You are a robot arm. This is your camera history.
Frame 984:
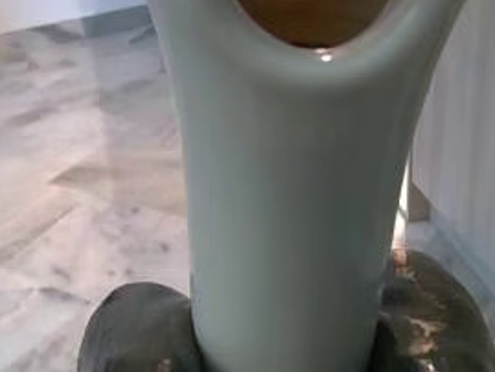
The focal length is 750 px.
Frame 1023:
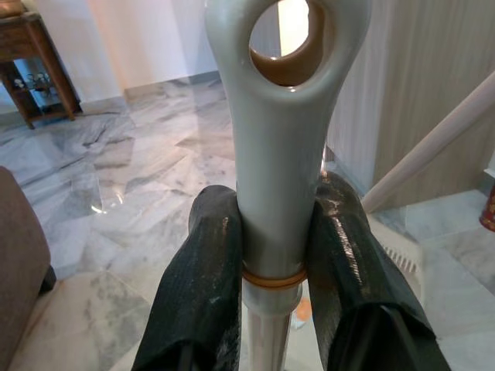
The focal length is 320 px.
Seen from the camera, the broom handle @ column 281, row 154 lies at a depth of 7 cm.
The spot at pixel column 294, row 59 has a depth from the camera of 7 cm.
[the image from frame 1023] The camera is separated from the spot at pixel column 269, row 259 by 9 cm.
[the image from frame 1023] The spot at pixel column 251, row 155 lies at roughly 7 cm from the camera.
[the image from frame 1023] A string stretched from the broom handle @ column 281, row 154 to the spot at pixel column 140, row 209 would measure 134 cm.
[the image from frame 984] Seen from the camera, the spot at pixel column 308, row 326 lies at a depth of 7 cm.
